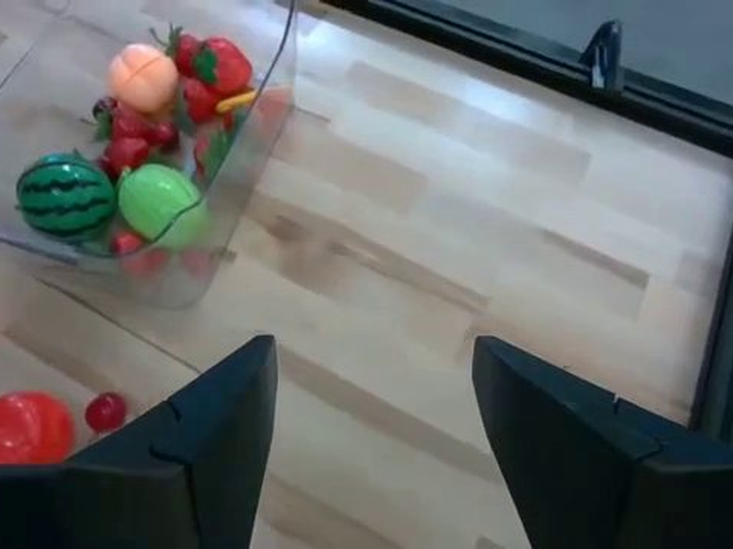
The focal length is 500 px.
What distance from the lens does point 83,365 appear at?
1.064 feet

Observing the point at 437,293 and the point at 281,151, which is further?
the point at 281,151

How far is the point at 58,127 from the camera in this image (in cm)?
40.6

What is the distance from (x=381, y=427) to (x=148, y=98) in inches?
12.04

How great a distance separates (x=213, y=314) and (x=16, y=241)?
0.165 m

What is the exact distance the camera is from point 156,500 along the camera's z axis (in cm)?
4.8

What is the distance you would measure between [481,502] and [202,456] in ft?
0.935

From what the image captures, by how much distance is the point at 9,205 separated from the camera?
372 mm

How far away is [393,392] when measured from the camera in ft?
1.081

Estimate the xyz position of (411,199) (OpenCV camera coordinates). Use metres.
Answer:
(0.035, -0.059, 0.394)

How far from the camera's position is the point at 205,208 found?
1.104 feet

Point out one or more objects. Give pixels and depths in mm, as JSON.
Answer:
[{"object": "toy watermelon", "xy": [66, 194], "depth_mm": 312}, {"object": "container", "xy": [237, 182], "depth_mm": 369}]

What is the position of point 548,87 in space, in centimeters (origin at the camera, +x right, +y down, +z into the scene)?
(16.2, -16.7, 45.0)

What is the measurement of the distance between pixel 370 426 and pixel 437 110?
0.891 ft

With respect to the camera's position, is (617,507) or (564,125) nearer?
(617,507)

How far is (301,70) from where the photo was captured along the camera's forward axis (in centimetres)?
44.7

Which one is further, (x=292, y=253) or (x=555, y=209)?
(x=555, y=209)

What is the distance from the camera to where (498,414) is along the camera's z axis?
0.316ft
